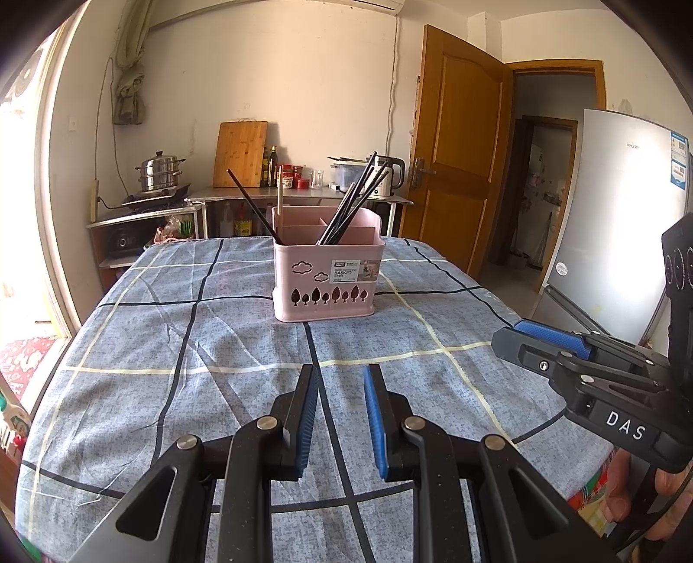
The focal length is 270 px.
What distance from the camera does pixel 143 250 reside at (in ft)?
3.864

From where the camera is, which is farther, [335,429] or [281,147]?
[281,147]

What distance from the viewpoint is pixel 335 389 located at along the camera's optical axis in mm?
267

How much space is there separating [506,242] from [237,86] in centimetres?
329.6

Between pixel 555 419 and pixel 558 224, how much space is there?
9.469ft

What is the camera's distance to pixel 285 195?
4.194 feet

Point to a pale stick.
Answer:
(280,193)

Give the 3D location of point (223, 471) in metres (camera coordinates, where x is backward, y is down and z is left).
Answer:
(-0.063, 0.051, 0.036)

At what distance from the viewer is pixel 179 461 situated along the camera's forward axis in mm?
55

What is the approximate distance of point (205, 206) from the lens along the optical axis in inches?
44.73

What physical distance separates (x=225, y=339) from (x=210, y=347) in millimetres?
23

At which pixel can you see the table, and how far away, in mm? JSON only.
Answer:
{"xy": [130, 347], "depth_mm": 266}

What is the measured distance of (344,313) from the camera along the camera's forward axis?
390 mm

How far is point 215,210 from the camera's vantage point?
1.375m

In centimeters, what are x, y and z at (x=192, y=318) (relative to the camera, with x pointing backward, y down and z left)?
(-33.6, 2.1, 21.3)

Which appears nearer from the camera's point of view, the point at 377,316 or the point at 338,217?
the point at 338,217

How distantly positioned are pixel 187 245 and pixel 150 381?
43.4cm

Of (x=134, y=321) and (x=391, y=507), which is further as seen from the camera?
(x=134, y=321)

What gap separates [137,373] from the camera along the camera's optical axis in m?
0.236
